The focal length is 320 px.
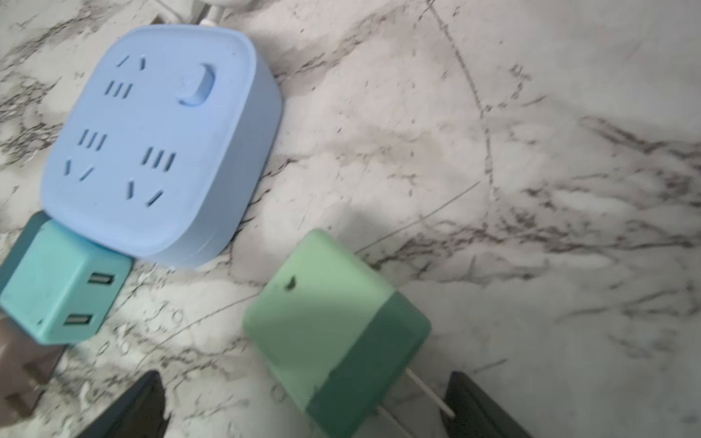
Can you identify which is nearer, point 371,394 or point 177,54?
point 371,394

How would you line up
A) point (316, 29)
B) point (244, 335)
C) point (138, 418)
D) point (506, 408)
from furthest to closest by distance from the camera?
1. point (316, 29)
2. point (244, 335)
3. point (506, 408)
4. point (138, 418)

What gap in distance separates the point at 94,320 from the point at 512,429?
0.160 meters

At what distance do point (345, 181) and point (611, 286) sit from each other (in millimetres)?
89

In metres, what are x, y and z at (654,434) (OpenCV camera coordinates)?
(0.077, 0.051, 0.097)

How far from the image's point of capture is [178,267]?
0.138 meters

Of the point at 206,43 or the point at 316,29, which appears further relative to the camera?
the point at 316,29

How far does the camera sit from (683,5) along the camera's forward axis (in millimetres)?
125

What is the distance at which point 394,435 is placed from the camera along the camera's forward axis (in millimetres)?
106

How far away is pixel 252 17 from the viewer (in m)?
0.170

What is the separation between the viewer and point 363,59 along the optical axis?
147mm

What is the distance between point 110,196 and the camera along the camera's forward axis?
118 mm

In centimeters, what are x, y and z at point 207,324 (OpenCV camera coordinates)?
(-5.9, 4.1, 12.8)

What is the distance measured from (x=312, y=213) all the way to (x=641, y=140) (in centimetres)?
11.1

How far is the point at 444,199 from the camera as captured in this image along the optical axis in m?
0.123

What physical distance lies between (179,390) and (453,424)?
0.328 ft

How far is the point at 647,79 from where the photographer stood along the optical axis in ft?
0.396

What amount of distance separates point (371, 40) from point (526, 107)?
2.77 inches

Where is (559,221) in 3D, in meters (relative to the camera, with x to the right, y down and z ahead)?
(0.066, 0.000, 0.114)

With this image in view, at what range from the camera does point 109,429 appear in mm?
64

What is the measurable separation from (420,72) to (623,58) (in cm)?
6.7

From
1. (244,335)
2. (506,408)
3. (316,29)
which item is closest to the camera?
(506,408)
